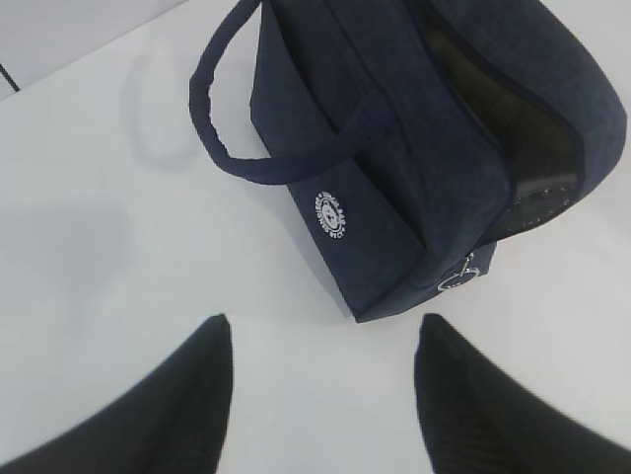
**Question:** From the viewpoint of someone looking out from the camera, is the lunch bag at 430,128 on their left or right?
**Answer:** right

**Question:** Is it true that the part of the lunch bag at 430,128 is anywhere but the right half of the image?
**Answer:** no

